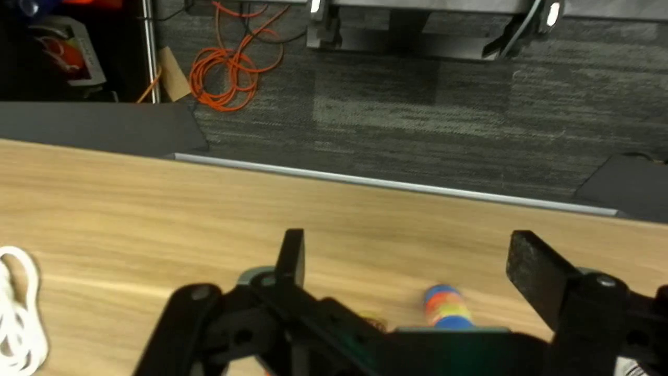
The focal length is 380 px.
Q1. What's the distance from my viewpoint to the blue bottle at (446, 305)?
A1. approximately 28.8 cm

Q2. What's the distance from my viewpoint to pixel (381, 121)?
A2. approximately 139.1 cm

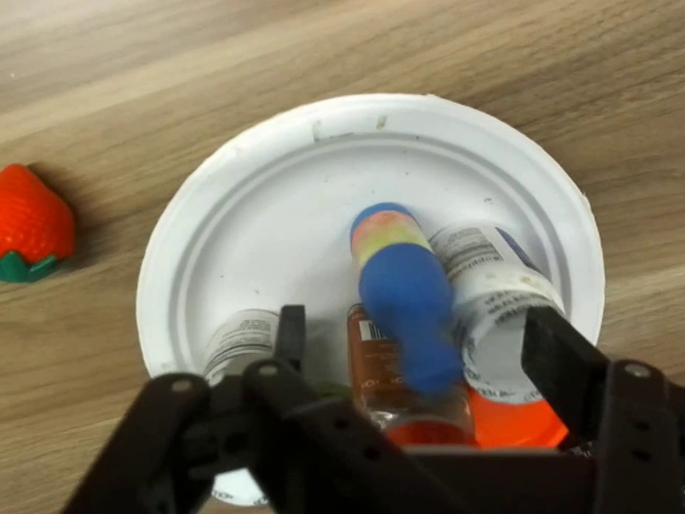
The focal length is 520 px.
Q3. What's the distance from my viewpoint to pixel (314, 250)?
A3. approximately 24.9 cm

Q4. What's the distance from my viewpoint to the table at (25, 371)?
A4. approximately 27.0 cm

